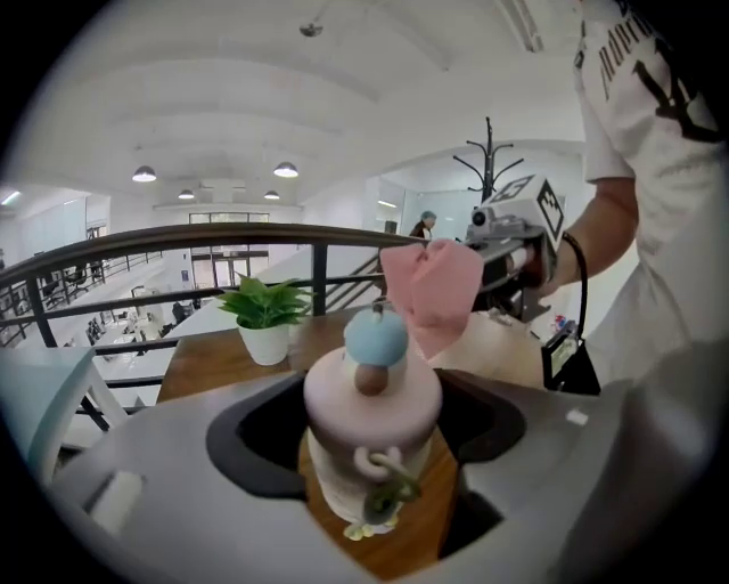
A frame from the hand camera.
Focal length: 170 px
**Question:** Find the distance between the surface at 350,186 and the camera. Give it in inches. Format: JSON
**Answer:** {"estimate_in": 145.6}

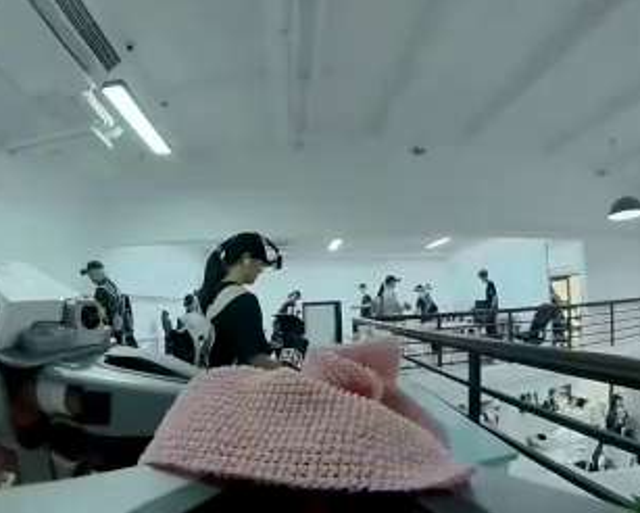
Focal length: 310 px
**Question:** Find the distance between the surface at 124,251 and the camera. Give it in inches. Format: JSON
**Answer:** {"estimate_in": 178.2}

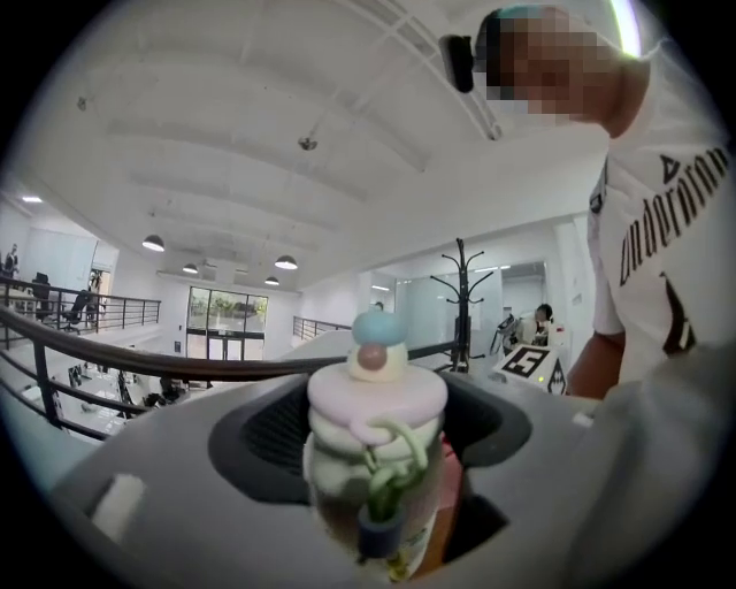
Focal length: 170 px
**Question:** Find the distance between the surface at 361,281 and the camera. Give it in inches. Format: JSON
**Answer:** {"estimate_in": 155.8}

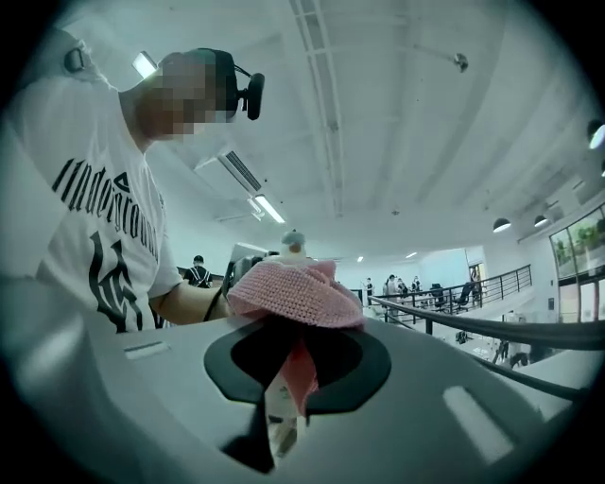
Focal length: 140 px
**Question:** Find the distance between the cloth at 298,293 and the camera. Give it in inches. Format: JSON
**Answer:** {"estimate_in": 3.4}

